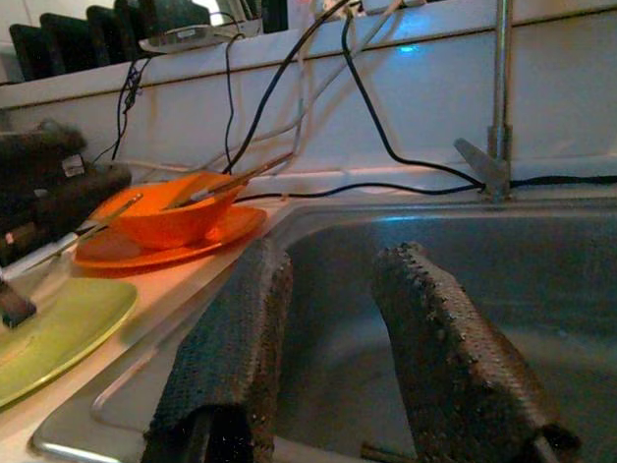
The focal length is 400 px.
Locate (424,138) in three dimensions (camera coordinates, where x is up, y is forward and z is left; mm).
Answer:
(125, 523, -155)

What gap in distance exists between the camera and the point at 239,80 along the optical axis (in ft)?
1.87

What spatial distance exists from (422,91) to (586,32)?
181 millimetres

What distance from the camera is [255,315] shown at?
2.72 inches

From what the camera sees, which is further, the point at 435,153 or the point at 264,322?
the point at 435,153

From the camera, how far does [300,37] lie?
1.694 feet

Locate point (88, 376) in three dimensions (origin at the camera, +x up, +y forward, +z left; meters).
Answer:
(-0.094, 0.252, 0.142)

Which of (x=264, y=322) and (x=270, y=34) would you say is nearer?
(x=264, y=322)

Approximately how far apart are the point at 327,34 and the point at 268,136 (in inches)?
6.40

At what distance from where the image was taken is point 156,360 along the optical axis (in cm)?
25.8

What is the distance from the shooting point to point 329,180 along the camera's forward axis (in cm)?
59.3

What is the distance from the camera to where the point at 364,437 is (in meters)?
0.39

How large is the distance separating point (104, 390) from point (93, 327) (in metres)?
0.07

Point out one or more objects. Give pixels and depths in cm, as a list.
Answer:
- orange plate [140, 252]: 45.5 cm

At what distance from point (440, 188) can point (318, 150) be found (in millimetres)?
184

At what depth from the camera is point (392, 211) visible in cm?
50.0

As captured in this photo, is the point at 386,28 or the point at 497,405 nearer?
the point at 497,405

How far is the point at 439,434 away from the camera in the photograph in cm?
6.7
